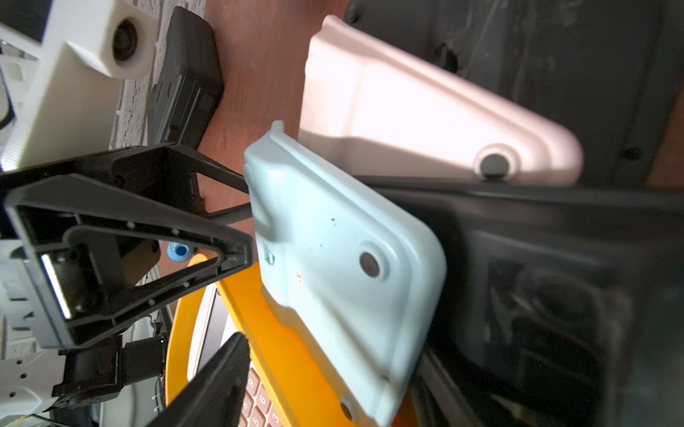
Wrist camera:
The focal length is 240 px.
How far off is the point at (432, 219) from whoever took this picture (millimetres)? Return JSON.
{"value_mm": 80}
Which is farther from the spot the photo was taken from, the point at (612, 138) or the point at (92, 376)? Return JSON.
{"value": "point at (92, 376)"}
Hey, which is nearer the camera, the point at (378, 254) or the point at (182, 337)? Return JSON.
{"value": "point at (378, 254)"}
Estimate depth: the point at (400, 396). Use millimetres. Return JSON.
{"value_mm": 94}
